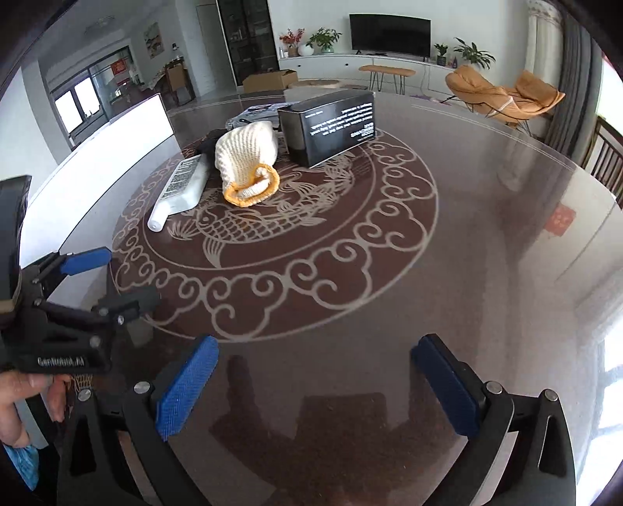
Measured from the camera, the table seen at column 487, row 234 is 14.6 centimeters away.
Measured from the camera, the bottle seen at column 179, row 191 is 19.1 centimeters away.
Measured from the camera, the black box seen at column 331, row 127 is 19.4 centimeters away.
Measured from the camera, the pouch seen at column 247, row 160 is 17.3 centimeters away.
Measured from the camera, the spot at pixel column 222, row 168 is 17.5 centimeters away.
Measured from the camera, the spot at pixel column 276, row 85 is 220.0 centimeters away.
